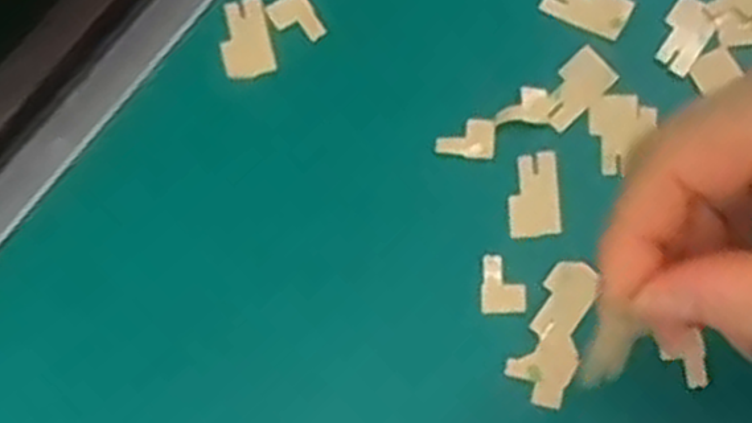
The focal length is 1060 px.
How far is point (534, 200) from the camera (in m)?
0.328
